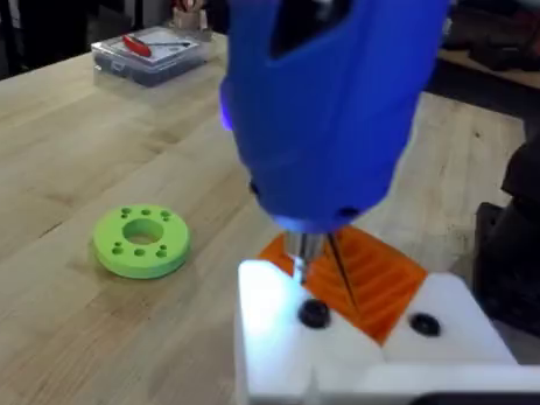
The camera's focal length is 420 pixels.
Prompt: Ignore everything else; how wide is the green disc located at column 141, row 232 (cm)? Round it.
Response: approximately 9 cm

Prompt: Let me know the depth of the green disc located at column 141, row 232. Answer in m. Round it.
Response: approximately 0.42 m

